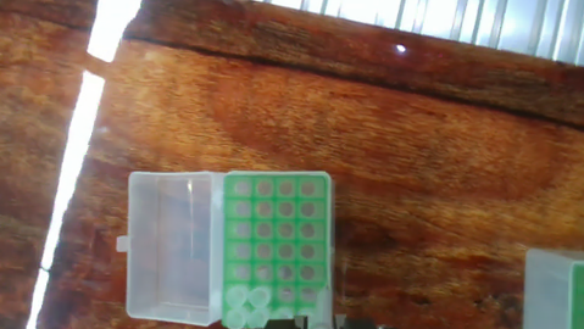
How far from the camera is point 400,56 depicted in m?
0.57

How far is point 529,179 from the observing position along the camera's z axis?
54.9 cm

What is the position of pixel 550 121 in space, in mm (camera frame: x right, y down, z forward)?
(264, -44, 550)

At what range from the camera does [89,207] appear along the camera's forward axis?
0.59 m

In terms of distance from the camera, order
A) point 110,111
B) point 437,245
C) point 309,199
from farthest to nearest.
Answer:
point 110,111 → point 437,245 → point 309,199

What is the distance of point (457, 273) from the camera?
0.55 m

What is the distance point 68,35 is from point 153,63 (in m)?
0.10

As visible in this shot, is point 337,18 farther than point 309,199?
Yes

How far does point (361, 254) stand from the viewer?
56.4 cm

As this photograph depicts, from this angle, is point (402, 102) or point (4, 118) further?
point (4, 118)

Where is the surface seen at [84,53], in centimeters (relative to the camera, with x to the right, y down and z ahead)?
(-21.8, -11.8, 60.3)

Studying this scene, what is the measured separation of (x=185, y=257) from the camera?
51.9 centimetres

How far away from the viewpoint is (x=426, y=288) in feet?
1.82

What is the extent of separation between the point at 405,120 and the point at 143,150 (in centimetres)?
27.6

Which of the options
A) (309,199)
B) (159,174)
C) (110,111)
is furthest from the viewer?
(110,111)

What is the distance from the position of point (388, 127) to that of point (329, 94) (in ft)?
0.23

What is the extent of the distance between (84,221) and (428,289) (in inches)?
14.38

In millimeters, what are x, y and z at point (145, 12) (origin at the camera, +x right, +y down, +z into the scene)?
(-154, -160, 598)

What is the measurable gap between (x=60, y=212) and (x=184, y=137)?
6.02 inches

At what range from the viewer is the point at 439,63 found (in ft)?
1.85

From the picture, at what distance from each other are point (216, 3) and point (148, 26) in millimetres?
76

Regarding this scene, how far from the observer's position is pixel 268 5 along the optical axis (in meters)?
0.58

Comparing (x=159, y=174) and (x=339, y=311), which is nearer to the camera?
(x=159, y=174)
